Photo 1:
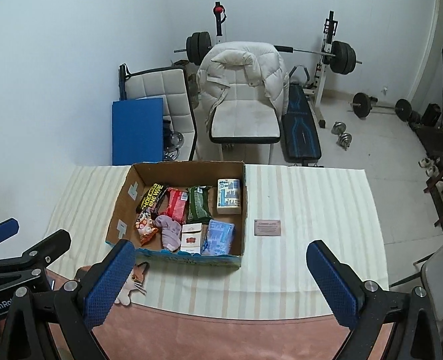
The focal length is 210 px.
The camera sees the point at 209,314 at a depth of 416 millimeters.
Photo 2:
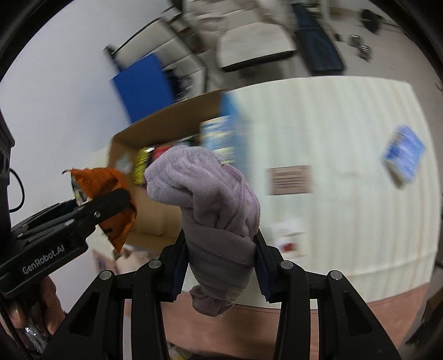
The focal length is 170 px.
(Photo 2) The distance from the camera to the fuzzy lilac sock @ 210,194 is 82 millimeters.
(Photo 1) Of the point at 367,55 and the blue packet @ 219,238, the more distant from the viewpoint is the point at 367,55.
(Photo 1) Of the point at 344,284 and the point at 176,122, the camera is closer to the point at 344,284.
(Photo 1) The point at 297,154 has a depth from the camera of 1479 millimeters.
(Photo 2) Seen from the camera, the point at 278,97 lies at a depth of 300 millimeters.
